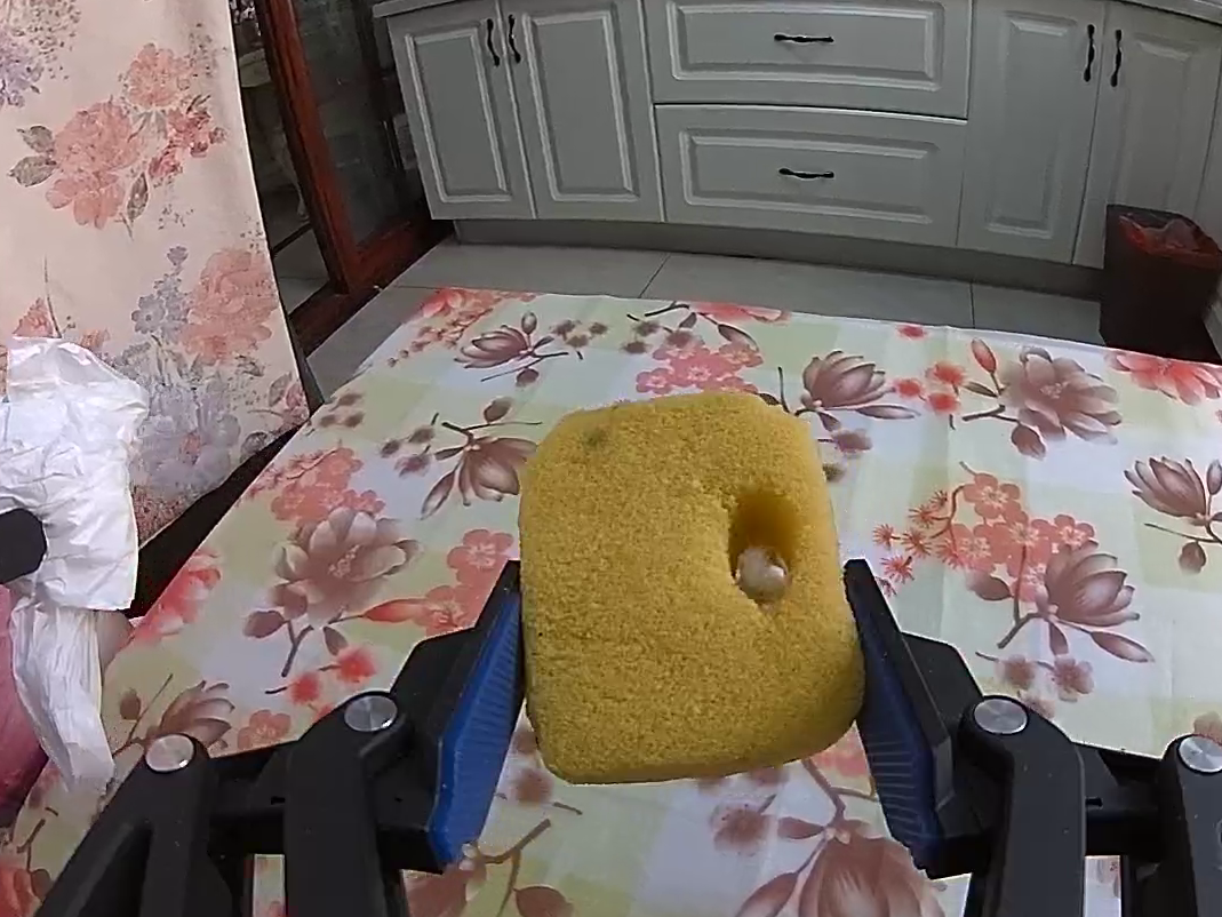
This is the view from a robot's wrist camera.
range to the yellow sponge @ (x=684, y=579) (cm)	11
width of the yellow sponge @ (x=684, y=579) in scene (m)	0.05
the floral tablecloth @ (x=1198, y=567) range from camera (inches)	10
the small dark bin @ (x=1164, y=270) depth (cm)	119
